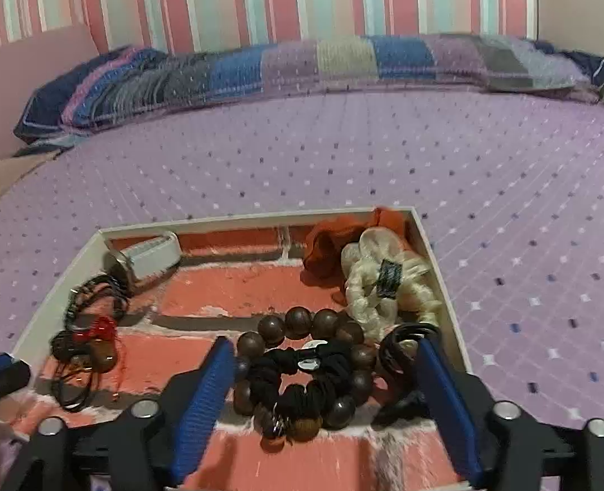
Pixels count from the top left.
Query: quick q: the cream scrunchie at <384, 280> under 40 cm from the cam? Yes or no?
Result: Yes.
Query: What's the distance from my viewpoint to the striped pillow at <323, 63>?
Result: 87.8 cm.
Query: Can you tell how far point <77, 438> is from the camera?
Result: 6.4 cm.
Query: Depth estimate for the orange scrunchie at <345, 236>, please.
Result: 24.3 cm.
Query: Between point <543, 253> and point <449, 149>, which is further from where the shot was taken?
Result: Point <449, 149>.
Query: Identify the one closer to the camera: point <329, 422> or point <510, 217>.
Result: Point <329, 422>.
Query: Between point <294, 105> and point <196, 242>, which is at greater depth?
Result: Point <294, 105>.
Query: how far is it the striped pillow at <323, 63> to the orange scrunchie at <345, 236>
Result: 81.4 cm.
